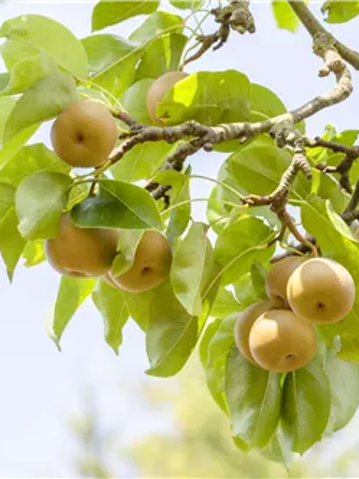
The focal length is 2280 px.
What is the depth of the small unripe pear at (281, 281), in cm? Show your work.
Edges: (297, 255), (278, 306)
Real span ≈ 4.3 cm
Span in pixels = √((297 − 278)² + (306 − 255)²) = 54 px
Distance from the camera = focal length × real span / span in pixels = 2280 × 4.3 / 54 = 181.6 cm
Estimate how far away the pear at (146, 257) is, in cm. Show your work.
Edges: (163, 234), (116, 287)
Real span ≈ 5.5 cm
Span in pixels = √((163 − 116)² + (287 − 234)²) = 71 px
Distance from the camera = focal length × real span / span in pixels = 2280 × 5.5 / 71 = 176.6 cm
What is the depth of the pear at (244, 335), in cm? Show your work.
Edges: (267, 300), (251, 364)
Real span ≈ 5.3 cm
Span in pixels = √((267 − 251)² + (364 − 300)²) = 66 px
Distance from the camera = focal length × real span / span in pixels = 2280 × 5.3 / 66 = 183.1 cm
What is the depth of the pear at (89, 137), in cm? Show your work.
Edges: (50, 133), (119, 133)
Real span ≈ 5.3 cm
Span in pixels = 119 − 50 = 69 px
Distance from the camera = focal length × real span / span in pixels = 2280 × 5.3 / 69 = 175.1 cm
